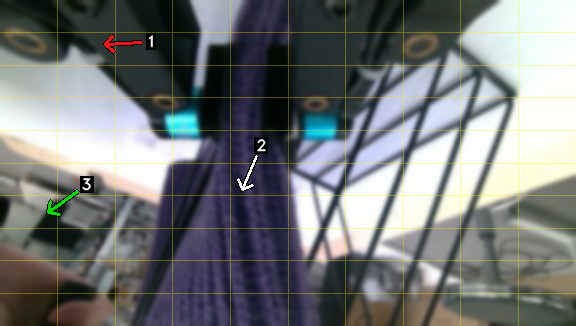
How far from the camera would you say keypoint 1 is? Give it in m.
0.053 m
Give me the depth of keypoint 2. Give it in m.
0.079 m
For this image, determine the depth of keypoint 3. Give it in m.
2.311 m
